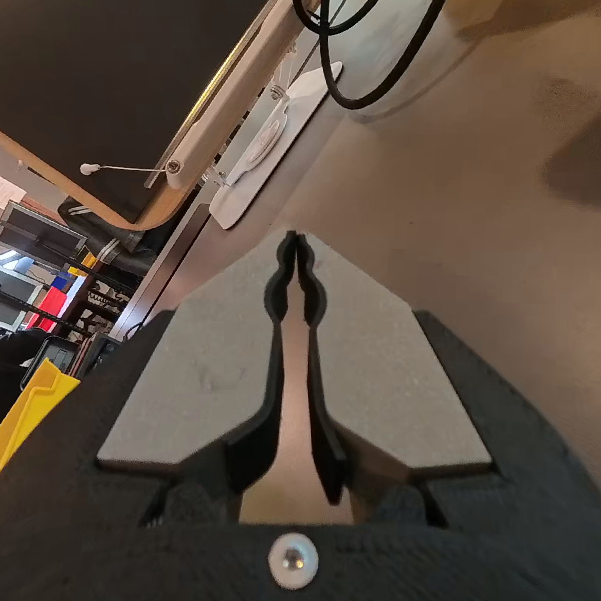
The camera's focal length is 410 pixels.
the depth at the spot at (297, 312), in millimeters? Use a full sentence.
The spot at (297, 312) sits 261 millimeters from the camera.
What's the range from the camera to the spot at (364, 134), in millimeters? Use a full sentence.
The camera sees the spot at (364, 134) at a depth of 313 millimeters.
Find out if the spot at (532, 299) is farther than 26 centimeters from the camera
no
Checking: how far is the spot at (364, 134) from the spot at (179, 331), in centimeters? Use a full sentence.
The 3D distance between the spot at (364, 134) and the spot at (179, 331) comes to 27.1 centimeters.
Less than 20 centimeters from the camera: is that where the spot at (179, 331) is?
yes
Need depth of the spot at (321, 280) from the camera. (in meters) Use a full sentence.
The camera sees the spot at (321, 280) at a depth of 0.106 meters.
